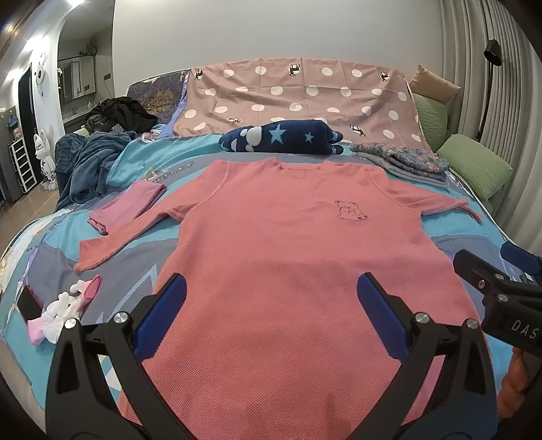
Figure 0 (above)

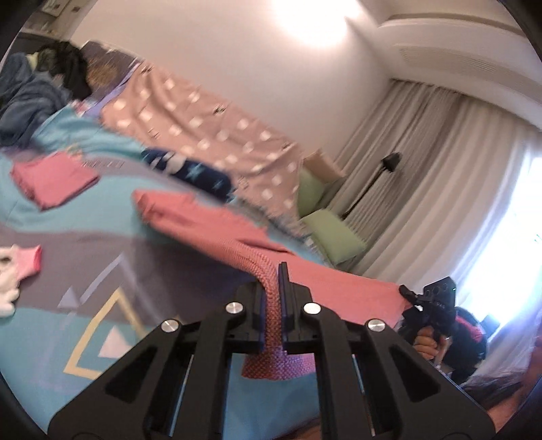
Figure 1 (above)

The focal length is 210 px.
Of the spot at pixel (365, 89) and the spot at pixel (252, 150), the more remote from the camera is the spot at pixel (365, 89).
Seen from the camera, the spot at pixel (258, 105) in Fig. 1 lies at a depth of 57 inches.
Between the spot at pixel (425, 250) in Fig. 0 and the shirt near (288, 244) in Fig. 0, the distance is 8 inches.
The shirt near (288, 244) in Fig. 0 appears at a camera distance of 10 inches.
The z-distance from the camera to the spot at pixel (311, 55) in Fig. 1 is 54 inches.
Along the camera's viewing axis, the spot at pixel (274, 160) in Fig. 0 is 18 inches out.
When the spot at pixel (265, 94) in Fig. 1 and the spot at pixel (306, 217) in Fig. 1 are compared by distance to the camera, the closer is the spot at pixel (265, 94) in Fig. 1.
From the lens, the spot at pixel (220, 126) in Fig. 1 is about 50 inches away.
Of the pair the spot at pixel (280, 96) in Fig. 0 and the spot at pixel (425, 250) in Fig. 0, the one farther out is the spot at pixel (280, 96) in Fig. 0.
